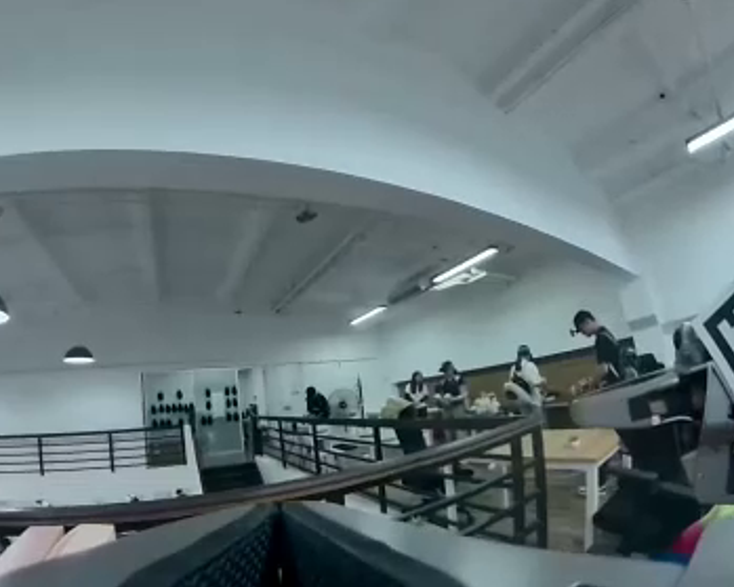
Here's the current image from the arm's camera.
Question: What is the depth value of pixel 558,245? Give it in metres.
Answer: About 2.527 metres.

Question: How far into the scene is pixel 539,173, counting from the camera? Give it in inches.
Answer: Looks like 107.7 inches.

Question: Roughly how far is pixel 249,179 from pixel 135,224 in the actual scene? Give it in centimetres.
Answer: Estimated: 303.4 centimetres.

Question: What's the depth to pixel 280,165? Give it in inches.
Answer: Close to 47.0 inches.

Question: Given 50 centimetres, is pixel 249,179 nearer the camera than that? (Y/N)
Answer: N

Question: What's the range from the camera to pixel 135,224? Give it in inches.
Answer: Roughly 125.3 inches from the viewpoint.

